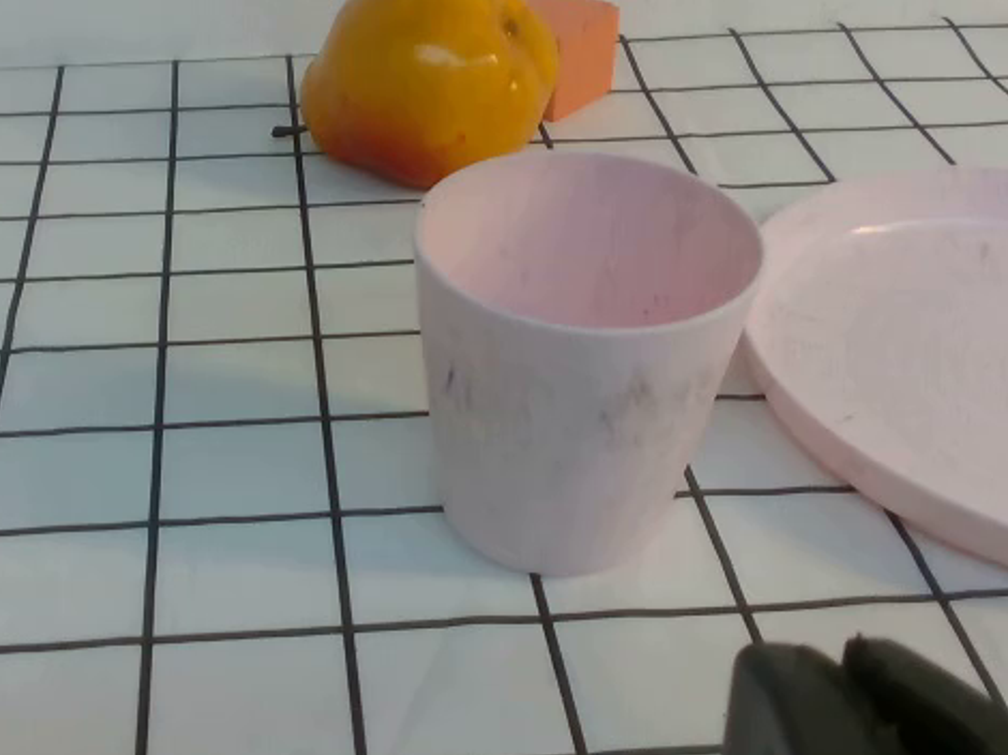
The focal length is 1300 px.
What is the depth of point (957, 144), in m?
0.499
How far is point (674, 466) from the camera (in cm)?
30.7
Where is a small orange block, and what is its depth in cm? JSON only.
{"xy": [582, 22], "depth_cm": 50.3}
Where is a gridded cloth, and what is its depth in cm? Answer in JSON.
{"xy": [63, 590], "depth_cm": 32.6}
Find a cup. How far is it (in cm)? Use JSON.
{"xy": [588, 279], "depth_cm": 33.8}
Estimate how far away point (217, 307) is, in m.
0.421
